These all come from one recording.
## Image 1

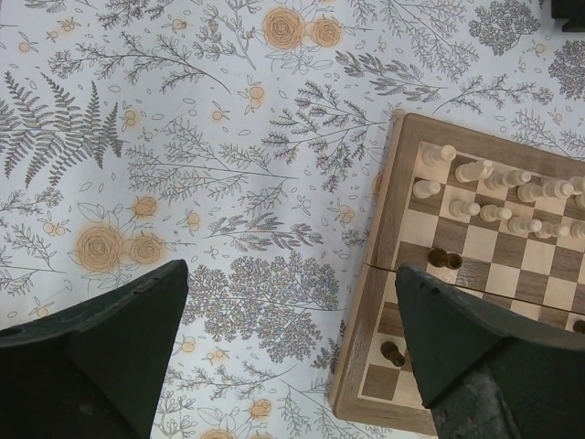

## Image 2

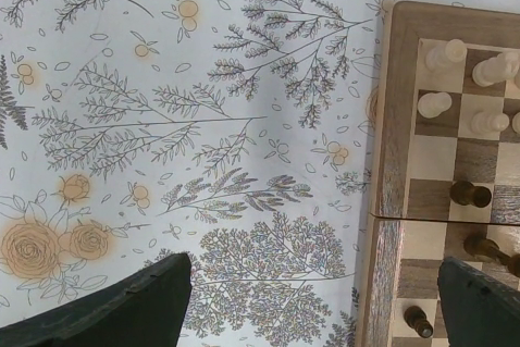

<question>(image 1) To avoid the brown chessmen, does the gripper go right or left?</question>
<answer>left</answer>
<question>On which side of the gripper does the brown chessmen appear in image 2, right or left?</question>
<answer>right</answer>
